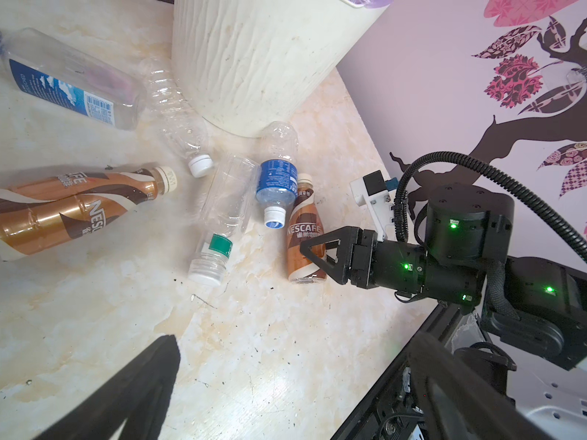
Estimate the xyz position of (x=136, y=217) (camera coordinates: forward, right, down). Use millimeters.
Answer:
(298, -192, -3)

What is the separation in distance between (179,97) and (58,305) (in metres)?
0.30

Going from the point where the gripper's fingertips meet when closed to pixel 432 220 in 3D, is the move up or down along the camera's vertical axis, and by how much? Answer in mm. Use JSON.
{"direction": "up", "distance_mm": 47}

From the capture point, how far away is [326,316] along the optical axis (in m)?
0.40

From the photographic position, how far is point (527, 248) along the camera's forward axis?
52.6 centimetres

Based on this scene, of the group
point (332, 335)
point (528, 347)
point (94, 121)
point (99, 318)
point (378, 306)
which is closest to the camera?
point (528, 347)

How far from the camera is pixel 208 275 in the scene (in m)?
0.28

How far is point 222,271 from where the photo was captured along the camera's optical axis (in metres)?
0.29

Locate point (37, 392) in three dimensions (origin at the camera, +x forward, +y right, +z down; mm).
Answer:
(216, -222, 140)

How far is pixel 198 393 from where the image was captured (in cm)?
27.9

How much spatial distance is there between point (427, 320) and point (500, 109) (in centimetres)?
43.4

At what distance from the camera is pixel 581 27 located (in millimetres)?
397

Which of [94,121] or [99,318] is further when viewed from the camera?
[94,121]

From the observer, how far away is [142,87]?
35.1cm

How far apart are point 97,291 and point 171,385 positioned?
0.23 metres

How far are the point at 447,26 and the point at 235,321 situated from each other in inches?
27.16

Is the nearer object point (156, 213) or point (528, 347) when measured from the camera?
point (528, 347)

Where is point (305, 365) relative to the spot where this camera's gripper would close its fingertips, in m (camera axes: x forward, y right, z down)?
(0.258, 0.018, 0.145)

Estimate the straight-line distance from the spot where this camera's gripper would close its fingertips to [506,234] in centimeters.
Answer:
23.0

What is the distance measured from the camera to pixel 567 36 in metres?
0.41

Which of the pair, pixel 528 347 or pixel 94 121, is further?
pixel 94 121

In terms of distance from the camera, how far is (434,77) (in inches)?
22.34

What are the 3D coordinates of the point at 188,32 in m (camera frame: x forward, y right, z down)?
(0.300, -0.133, -0.221)

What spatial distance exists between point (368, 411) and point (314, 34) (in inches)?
19.09

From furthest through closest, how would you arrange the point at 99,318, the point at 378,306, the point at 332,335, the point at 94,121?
the point at 378,306
the point at 332,335
the point at 94,121
the point at 99,318

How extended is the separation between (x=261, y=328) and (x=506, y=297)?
273 mm

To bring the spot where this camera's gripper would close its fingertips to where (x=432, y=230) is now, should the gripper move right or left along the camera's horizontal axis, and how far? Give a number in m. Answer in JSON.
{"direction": "right", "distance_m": 0.142}
